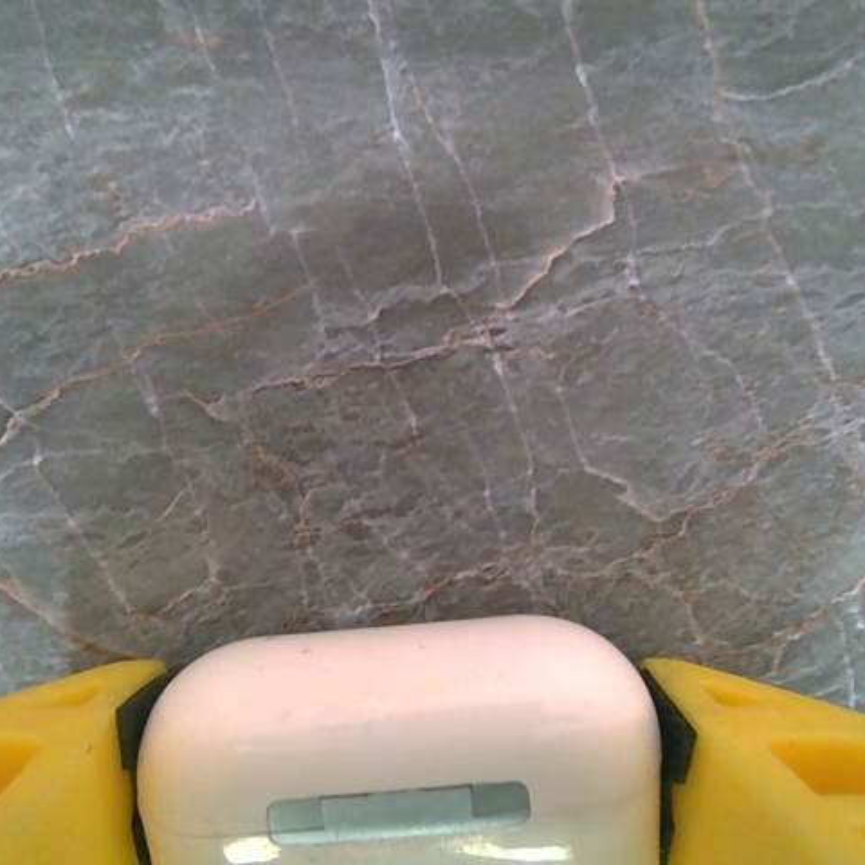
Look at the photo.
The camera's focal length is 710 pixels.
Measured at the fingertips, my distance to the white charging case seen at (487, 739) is 2.3cm.
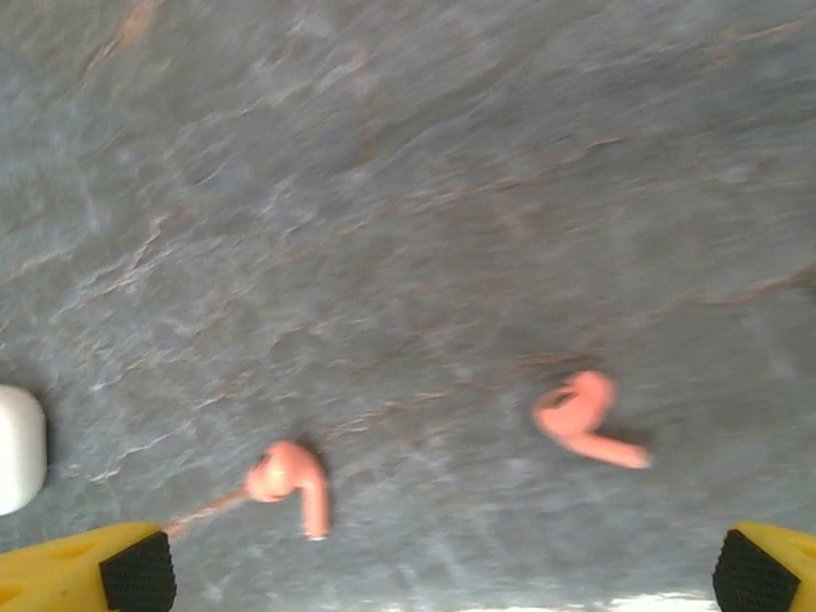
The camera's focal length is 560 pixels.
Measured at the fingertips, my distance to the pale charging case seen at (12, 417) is 17.8cm.
